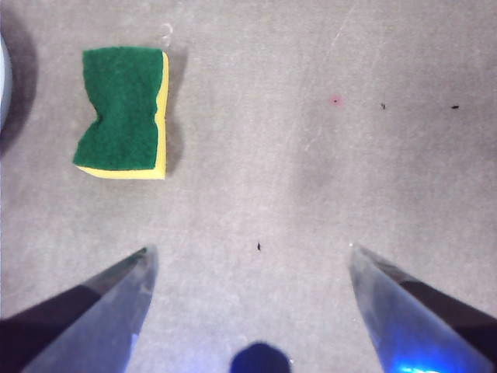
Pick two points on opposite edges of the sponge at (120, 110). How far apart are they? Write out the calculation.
True span ≈ 10.6 cm
Opposite edges: (119, 178), (122, 47)
Span in the image = sqrt((122 - 119)^2 + (178 - 47)^2) = 131 px
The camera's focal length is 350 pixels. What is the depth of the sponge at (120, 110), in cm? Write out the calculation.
Depth = focal length * true span / span in the image = 350 * 10.6 / 131 = 28.3 cm
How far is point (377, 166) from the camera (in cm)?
27.5
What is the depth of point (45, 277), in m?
0.298
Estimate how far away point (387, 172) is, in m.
0.273
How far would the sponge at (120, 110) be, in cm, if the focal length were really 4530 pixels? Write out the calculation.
Depth = focal length * true span / span in the image = 4530 * 10.6 / 131 = 366.5 cm
